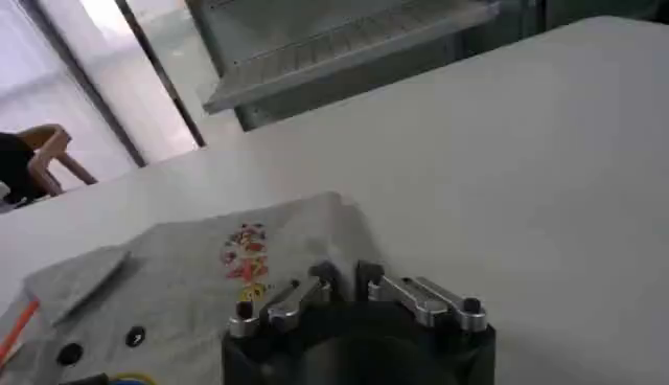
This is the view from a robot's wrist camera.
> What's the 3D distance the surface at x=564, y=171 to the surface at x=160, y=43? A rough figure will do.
approximately 1.69 m
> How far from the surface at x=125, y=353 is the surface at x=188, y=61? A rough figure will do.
approximately 1.60 m
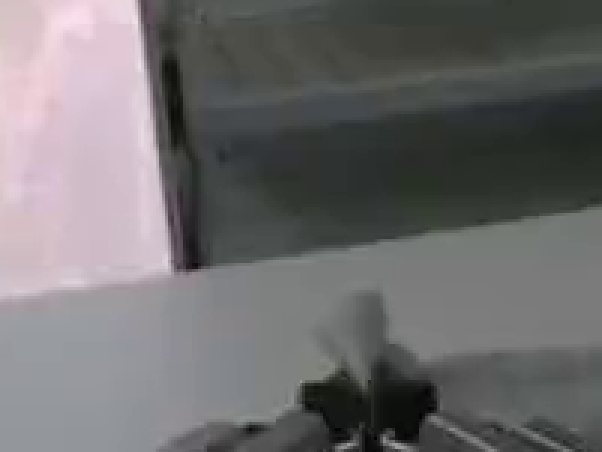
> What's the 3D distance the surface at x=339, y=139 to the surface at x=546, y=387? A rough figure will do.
approximately 1.07 m
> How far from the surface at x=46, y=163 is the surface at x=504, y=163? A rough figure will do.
approximately 0.74 m
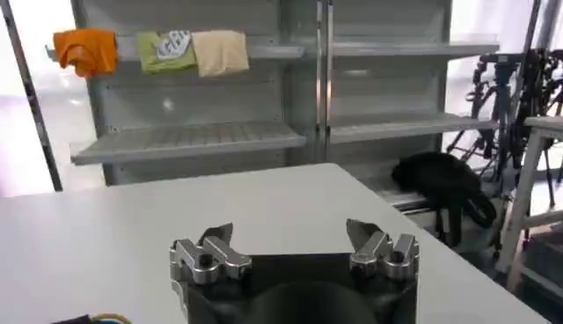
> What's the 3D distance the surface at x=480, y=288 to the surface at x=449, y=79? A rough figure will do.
approximately 1.84 m
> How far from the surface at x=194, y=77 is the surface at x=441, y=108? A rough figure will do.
approximately 1.45 m
